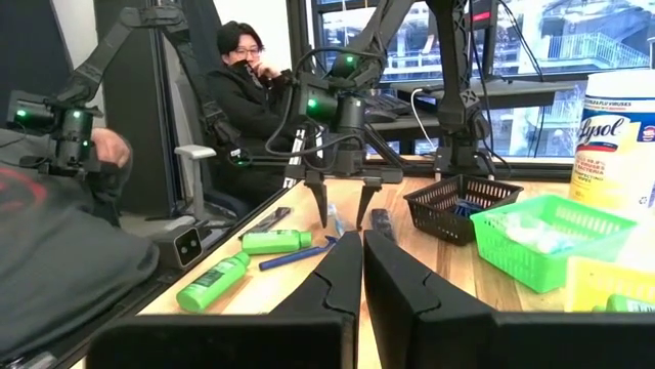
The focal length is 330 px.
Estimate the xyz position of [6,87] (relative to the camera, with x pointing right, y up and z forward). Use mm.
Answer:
(-1728, 513, 1758)

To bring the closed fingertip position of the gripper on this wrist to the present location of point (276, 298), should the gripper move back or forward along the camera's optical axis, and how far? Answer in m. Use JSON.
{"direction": "forward", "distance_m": 0.272}

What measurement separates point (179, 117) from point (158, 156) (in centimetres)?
32.7

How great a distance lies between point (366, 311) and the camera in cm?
35.2

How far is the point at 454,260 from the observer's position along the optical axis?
431 mm

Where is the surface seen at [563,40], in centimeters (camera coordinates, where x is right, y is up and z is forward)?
(207.8, 130.8, 300.6)

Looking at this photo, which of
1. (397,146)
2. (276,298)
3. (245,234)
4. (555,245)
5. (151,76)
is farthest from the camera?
(151,76)

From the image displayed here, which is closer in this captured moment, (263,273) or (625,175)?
(263,273)

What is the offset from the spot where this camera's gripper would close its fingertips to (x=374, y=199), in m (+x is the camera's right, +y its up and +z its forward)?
(0.067, -0.009, 0.539)

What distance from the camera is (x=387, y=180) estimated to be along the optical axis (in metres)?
0.502

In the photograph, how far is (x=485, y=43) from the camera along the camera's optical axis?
1226mm

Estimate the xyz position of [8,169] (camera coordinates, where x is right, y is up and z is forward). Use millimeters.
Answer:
(-512, 24, 523)

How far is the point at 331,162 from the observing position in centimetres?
49.5

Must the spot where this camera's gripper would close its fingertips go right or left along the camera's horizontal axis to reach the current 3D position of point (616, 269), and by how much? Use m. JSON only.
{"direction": "right", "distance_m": 0.245}

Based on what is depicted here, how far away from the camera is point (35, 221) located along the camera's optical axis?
1.716 ft

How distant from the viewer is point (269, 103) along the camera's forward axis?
169.6cm

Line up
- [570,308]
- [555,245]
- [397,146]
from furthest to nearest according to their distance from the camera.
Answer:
[397,146] > [555,245] > [570,308]

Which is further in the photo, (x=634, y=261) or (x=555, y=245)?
(x=634, y=261)

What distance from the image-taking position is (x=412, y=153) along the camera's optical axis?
1.157 meters

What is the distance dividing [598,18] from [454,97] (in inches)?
129.82

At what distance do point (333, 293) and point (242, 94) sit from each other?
5.671 feet

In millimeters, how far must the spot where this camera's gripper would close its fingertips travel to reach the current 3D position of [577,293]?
308

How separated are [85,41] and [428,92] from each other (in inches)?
98.69

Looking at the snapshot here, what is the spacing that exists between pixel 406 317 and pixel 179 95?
103.43 inches

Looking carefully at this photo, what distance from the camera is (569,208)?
0.447m

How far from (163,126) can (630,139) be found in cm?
251.5

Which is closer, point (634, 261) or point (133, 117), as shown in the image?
point (634, 261)
